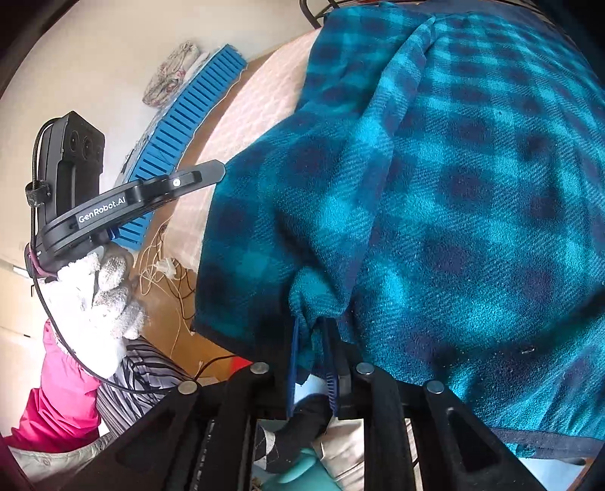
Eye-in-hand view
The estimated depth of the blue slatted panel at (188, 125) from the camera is 128 cm.
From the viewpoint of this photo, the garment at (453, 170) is 11 cm away.
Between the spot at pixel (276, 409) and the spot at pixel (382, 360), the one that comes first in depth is the spot at pixel (276, 409).
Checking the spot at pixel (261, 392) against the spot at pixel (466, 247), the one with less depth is the spot at pixel (261, 392).
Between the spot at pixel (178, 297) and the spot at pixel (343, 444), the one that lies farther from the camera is the spot at pixel (178, 297).
